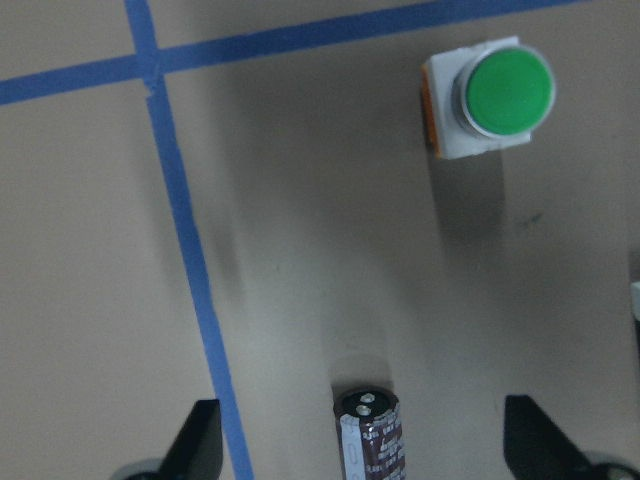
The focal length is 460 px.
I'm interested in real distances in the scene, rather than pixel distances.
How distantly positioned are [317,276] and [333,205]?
34 millimetres

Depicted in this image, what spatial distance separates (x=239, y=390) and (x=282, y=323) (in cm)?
4.2

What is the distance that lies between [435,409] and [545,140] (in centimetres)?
13.8

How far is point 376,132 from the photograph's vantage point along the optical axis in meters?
0.20

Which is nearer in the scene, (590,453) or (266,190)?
(266,190)

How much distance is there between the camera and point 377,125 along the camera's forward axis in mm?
204

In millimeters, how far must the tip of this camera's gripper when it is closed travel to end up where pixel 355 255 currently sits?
76

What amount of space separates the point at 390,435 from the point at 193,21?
19.9cm

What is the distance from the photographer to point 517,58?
155 millimetres

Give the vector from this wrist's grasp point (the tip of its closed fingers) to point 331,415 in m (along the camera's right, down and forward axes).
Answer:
(-0.008, 0.030, 0.074)

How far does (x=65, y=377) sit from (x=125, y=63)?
15.4 centimetres

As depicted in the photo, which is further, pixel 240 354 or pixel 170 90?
pixel 240 354

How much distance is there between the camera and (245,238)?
21.6cm

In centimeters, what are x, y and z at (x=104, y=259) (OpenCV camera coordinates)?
(-10.2, 0.8, 21.7)

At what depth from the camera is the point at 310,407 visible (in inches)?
9.14

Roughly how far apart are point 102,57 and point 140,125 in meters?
0.03

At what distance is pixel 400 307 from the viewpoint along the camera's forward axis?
222 millimetres

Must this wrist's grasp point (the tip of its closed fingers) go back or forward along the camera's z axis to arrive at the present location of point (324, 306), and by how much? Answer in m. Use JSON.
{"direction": "forward", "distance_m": 0.061}

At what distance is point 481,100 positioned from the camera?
159 mm

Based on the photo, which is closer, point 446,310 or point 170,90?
point 170,90

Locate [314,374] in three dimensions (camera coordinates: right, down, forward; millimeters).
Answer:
(-4, 65, 229)

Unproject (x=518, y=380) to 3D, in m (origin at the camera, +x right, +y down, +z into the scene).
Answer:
(0.097, 0.069, 0.229)

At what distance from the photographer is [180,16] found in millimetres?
195

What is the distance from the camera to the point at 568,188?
0.21 metres

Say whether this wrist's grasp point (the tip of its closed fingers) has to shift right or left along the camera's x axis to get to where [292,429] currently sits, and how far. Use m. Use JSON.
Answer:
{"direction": "left", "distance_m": 0.028}
